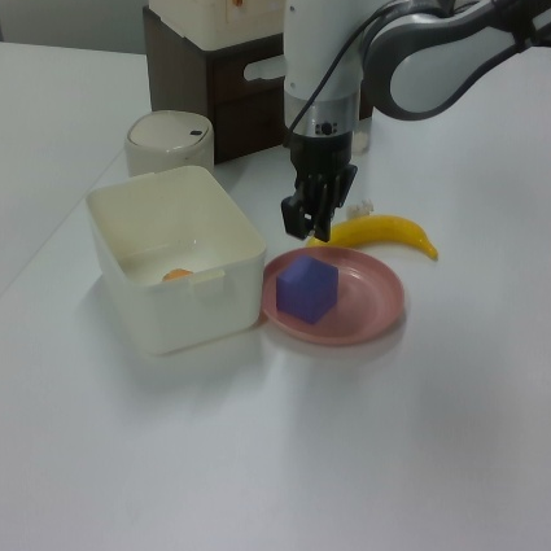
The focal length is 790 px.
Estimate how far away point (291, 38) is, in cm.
86.6
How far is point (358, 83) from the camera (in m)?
0.902
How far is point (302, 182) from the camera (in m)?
0.971
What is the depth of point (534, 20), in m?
0.754
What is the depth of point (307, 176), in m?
0.961
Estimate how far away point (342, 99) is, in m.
0.890
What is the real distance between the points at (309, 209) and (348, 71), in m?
0.201
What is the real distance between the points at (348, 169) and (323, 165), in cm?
9.6
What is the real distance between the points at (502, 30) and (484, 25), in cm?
1.9
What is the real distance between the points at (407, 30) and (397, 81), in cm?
5.1
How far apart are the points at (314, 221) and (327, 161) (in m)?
0.094
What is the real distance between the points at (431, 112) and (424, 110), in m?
0.010
